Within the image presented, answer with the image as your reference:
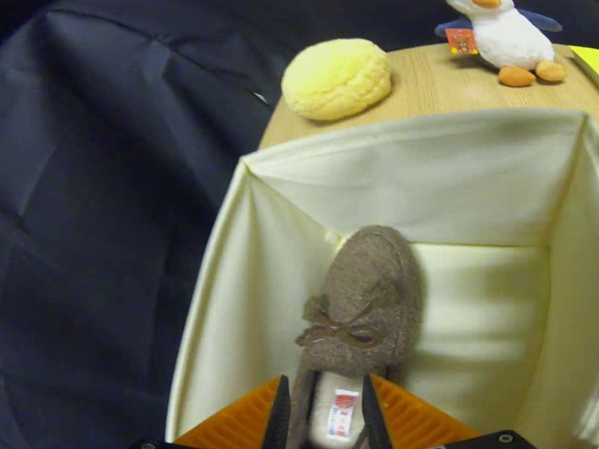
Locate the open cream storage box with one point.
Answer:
[581,288]

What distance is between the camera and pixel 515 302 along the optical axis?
177 mm

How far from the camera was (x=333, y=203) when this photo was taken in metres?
0.22

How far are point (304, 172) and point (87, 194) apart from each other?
1.868 feet

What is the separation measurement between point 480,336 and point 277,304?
0.17 meters

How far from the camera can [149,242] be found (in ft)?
2.00

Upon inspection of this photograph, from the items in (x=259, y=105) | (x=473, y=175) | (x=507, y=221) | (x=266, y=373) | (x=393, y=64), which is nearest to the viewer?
(x=473, y=175)

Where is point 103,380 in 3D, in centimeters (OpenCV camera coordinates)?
(-40.7, 33.0, 39.9)

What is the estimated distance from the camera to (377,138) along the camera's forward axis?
0.14 m

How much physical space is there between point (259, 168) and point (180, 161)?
2.163 feet

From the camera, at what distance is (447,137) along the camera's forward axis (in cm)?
12.6

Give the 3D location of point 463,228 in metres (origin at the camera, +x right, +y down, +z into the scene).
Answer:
(0.125, 0.000, 0.197)

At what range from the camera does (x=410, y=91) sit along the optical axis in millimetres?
369

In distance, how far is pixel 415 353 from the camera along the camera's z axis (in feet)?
0.69

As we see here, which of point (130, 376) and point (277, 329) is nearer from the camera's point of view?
point (277, 329)

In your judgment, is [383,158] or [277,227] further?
[277,227]

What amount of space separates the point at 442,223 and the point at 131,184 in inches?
26.09

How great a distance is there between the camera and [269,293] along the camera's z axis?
213mm
